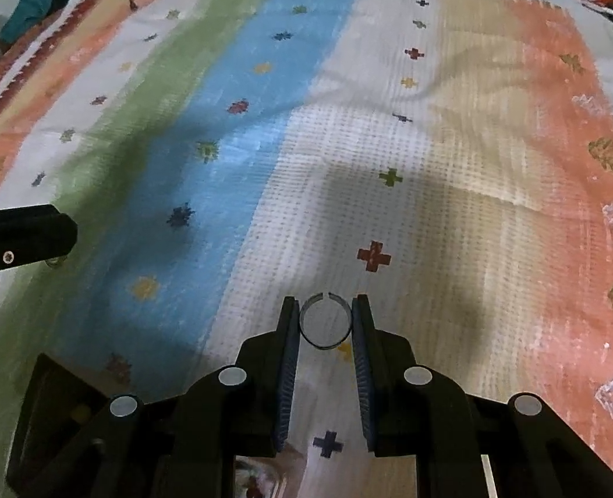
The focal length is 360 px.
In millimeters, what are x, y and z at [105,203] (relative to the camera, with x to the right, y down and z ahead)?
(-167, -35, 261)

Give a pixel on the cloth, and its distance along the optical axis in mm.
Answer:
(507, 205), 215 mm

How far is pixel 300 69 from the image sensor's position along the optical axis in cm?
30.2

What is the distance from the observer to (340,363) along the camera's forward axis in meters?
0.19

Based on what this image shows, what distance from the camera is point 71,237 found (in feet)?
0.43

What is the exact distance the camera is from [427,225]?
0.22m

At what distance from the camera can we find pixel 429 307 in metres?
0.20

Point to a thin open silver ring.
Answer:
[326,323]

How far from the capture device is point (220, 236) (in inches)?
9.28

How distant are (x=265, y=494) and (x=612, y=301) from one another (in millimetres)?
246

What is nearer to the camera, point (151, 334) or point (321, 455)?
point (321, 455)

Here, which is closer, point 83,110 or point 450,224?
point 450,224

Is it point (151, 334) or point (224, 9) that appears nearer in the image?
point (151, 334)

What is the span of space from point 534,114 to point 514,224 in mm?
121

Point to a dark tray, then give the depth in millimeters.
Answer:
(53,415), 125 millimeters

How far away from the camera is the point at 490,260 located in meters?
0.20

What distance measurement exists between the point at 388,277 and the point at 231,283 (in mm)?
96

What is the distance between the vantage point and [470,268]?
20.2cm

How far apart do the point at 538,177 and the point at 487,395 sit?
0.16 m

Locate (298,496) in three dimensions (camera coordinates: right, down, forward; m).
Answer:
(-0.007, 0.134, 0.160)
